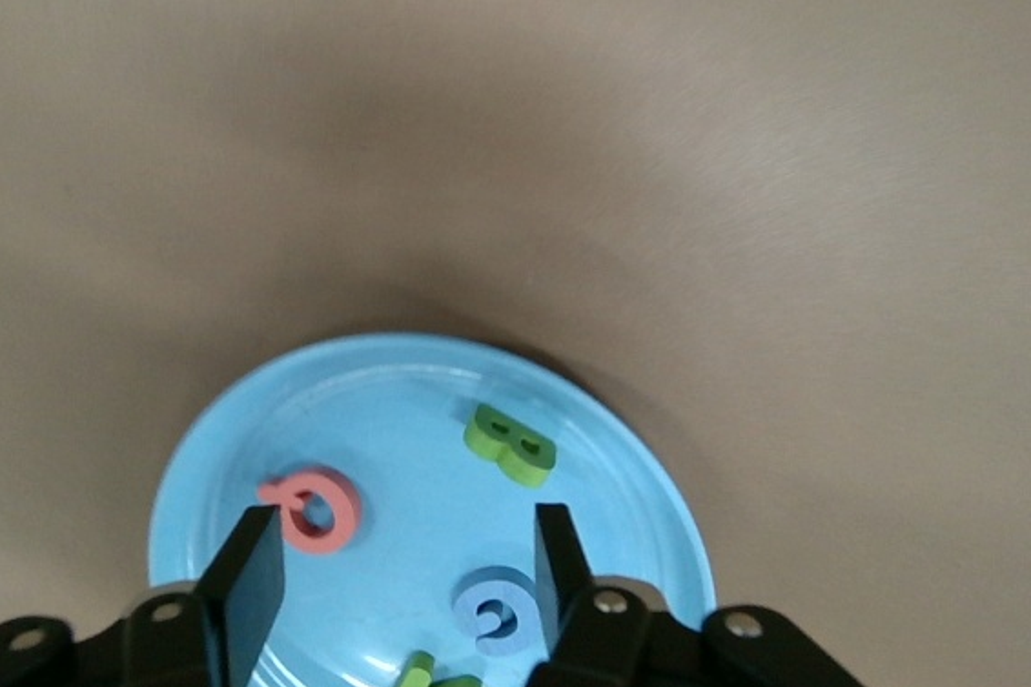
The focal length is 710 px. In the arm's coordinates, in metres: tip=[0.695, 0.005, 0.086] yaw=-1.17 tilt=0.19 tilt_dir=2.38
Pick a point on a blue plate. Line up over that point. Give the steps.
Blue plate: at (377, 409)
Spot straight below the gripper: (458, 411)
Gap right in the picture ≈ -0.029 m
Gap up in the picture ≈ -0.001 m
Picture right, in the arm's axes = (cos(yaw), sin(yaw)) = (cos(-1.17), sin(-1.17)) = (0.390, -0.921)
Picture up, in the arm's axes = (-sin(yaw), cos(yaw)) = (0.921, 0.390)
Move = gap right × picture right + gap up × picture up = -0.029 × (0.390, -0.921) + (-0.001) × (0.921, 0.390) = (-0.012, 0.026) m
Target = tip + move = (0.695, 0.005) + (-0.012, 0.026) = (0.683, 0.031) m
Length of the move = √((-0.012)² + 0.026²) = 0.029 m
Lined up to begin with (within 0.02 m)? 0.029 ≥ 0.02, so no
